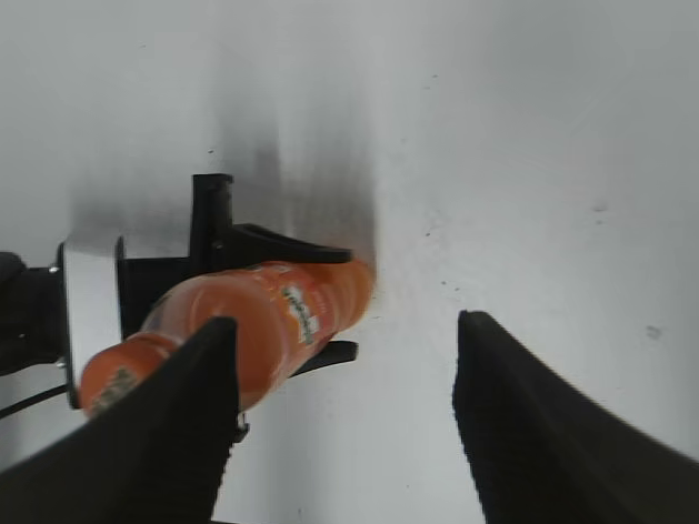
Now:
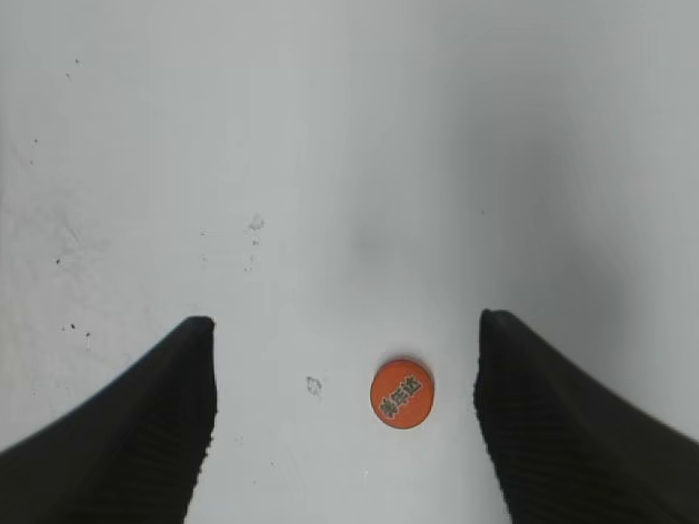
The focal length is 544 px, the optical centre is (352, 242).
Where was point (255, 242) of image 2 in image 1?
[601, 221]
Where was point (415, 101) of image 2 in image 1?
out of view
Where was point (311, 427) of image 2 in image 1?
[650, 363]
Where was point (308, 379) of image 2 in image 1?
[647, 328]
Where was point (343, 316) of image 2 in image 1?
[681, 280]
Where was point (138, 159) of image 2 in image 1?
[497, 154]
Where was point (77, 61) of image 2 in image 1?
[441, 74]
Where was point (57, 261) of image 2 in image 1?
[427, 234]
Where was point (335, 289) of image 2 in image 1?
[674, 258]
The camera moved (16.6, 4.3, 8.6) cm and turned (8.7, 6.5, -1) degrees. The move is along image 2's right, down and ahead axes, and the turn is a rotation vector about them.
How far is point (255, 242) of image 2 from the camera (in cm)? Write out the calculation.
In image 1: (601, 221)
Lens distortion: small
Without the rotation = (601, 221) rotated by (-8.7, -6.5, 1) degrees = (531, 307)
Parallax in x = 531 − 255 = 276 px
Pixels from centre = 531 − 352 = 179 px
Depth = (focal length × move right − pixels from centre × move ahead) ÷ parallax = (544 × 16.6 − 179 × 8.6) ÷ 276 = (9030.4 − 1539.4) ÷ 276 = 7491 ÷ 276 = 27.1 cm
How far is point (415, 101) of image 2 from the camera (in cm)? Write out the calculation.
In image 1: out of view, so can't triangulate
Depth by eye ≈ 26.3 cm
